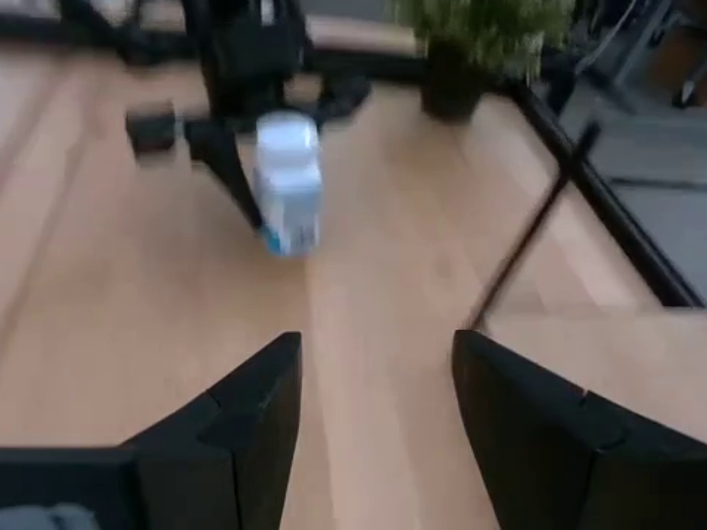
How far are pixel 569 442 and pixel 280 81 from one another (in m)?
0.33

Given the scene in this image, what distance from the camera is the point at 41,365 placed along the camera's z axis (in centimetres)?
26.8

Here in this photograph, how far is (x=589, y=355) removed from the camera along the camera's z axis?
0.30m

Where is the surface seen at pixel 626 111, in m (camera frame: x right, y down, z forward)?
(1.589, -0.898, 2.852)

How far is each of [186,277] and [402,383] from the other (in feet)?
0.55

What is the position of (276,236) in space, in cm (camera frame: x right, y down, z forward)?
(-5.5, -2.0, 33.6)

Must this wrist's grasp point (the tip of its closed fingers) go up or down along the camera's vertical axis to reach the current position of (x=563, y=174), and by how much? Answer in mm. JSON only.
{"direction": "up", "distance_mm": 63}

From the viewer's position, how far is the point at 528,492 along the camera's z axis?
0.246ft

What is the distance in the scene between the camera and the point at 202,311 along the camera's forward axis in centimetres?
31.7

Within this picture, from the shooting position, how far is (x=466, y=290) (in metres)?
0.38

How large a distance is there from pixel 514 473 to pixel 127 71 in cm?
57.3

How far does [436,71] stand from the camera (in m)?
0.53

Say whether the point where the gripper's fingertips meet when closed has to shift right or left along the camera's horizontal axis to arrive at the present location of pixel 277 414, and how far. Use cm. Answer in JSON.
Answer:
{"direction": "left", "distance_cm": 1.8}

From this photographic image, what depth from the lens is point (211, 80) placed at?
33.3cm

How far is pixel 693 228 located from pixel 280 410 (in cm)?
248.4

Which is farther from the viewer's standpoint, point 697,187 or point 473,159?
point 697,187

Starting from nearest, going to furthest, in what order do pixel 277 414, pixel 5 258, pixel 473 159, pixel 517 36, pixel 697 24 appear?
pixel 277 414 < pixel 5 258 < pixel 517 36 < pixel 473 159 < pixel 697 24

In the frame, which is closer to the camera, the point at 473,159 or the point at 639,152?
the point at 473,159

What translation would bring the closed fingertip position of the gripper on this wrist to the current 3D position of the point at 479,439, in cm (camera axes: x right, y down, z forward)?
(1.9, 1.4, -1.7)

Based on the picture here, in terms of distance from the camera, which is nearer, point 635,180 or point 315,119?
point 315,119

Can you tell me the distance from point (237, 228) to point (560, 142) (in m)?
0.39

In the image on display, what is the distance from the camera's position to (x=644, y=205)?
2.14m

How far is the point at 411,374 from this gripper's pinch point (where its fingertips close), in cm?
21.5

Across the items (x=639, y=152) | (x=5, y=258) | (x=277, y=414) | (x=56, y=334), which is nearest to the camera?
(x=277, y=414)

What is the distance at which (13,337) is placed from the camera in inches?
10.88

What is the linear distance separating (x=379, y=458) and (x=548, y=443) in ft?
0.72

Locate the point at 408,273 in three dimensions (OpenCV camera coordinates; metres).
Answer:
(0.043, 0.006, 0.380)
